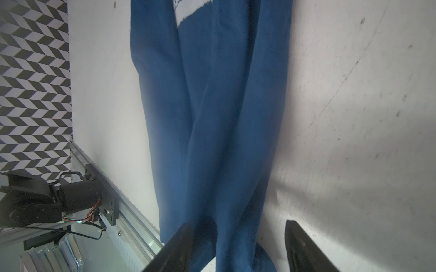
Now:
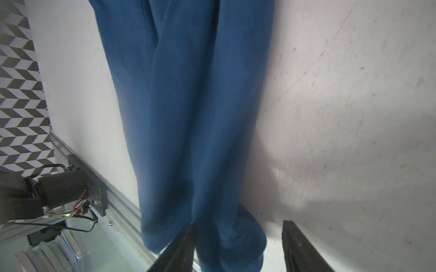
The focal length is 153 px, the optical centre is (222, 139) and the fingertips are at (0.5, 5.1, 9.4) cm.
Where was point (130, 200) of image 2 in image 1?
[143, 214]
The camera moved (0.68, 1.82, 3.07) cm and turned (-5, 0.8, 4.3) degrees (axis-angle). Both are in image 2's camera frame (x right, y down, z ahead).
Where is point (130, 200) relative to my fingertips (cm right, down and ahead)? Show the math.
Same point in image 1: (143, 214)
Lens distortion: small, but non-square pixels can throw off triangulation
Estimated depth ≈ 23.5 cm
Right of the camera ≈ -14.1 cm
Down from the camera ≈ 8.9 cm
From the fingertips = (right, down, depth) − fingertips = (-14.1, 8.9, 23.5) − (0.5, 5.1, 9.4) = (-14.6, 3.8, 14.1) cm
Between the fingers? no
